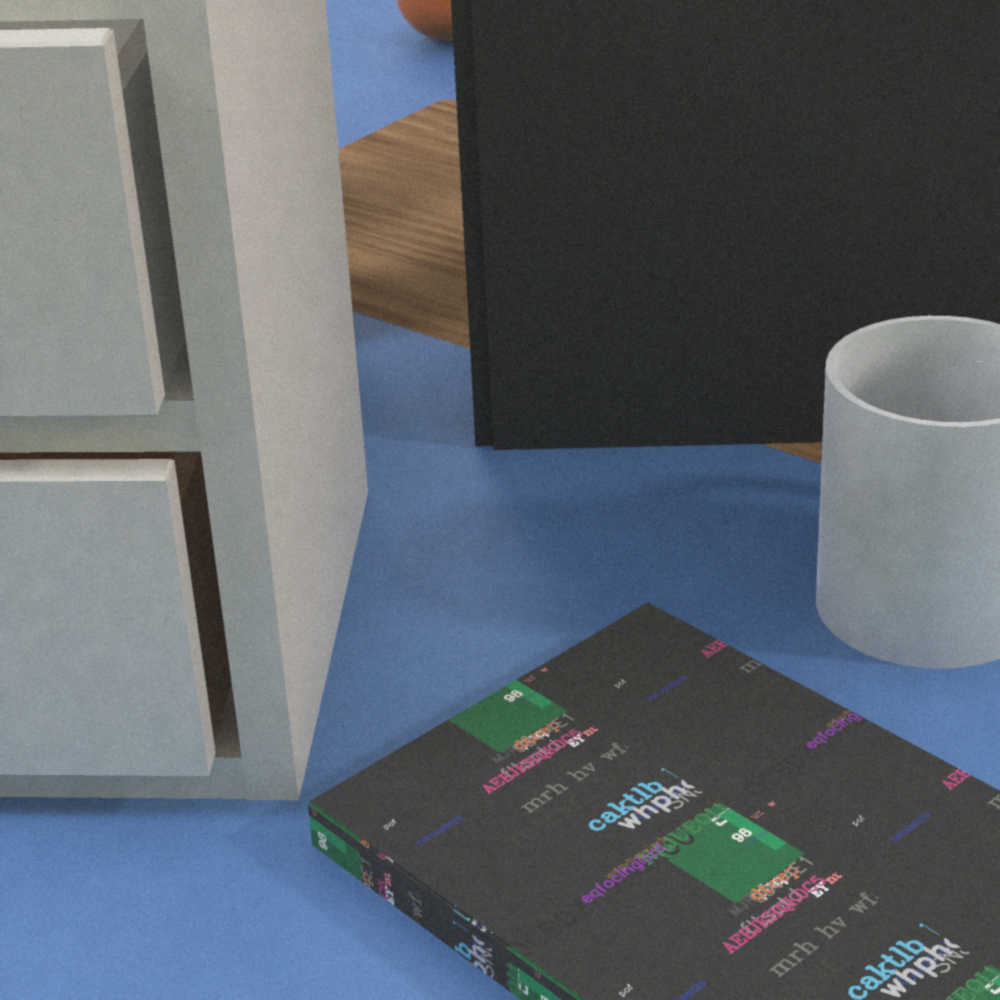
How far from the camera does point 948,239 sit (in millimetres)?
834

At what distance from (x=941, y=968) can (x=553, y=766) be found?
0.471 ft

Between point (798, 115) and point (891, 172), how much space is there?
0.144 ft

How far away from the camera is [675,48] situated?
0.796 m

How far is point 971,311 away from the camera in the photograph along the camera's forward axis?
85.0 cm

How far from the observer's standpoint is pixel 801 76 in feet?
2.626

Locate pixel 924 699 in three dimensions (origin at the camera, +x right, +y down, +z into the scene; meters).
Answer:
(0.146, 0.069, 0.730)

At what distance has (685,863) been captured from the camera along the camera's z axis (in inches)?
25.07

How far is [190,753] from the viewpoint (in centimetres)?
67.6

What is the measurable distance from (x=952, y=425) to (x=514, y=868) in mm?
206

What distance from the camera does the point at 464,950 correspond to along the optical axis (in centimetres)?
63.0

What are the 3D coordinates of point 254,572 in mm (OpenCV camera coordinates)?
(-76, 22, 652)

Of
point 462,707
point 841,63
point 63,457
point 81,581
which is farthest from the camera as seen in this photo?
point 63,457

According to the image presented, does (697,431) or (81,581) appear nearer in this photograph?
(81,581)

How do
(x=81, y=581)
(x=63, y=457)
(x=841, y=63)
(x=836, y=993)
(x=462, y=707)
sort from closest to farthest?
(x=836, y=993)
(x=81, y=581)
(x=462, y=707)
(x=841, y=63)
(x=63, y=457)

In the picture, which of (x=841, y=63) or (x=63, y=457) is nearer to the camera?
(x=841, y=63)

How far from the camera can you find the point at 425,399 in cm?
93.0

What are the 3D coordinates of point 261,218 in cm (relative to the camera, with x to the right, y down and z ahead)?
(-7.2, -8.4, 63.5)

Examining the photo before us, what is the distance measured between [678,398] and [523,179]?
0.380 feet

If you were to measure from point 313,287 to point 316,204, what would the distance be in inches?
1.19

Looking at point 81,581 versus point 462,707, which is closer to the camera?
point 81,581

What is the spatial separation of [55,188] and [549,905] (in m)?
0.250

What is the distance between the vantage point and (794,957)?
0.601 meters
